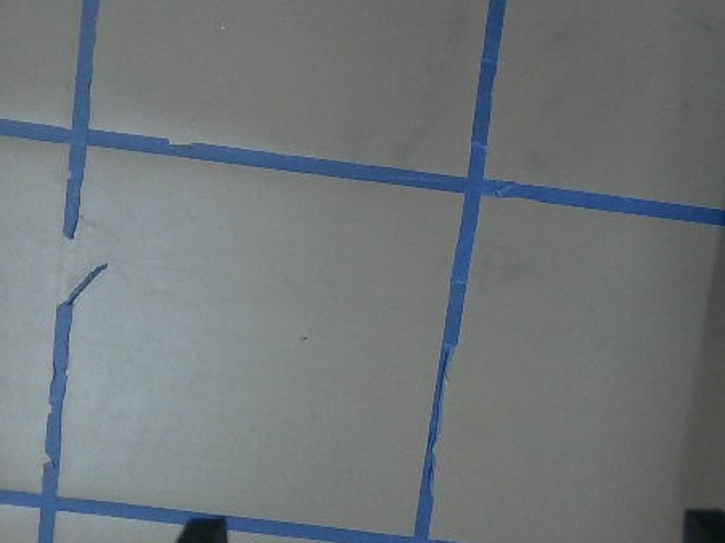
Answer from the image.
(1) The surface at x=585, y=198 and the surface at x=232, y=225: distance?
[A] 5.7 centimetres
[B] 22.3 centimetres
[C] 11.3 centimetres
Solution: [B]
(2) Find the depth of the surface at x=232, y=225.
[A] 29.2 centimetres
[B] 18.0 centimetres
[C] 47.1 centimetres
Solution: [C]
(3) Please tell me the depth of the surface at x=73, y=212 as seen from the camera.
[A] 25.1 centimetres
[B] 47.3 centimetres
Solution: [B]
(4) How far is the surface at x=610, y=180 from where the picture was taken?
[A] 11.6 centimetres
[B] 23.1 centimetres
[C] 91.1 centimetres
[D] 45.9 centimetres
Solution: [D]
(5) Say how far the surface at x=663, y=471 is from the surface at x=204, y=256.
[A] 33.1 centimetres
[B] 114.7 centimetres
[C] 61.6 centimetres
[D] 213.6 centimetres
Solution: [A]
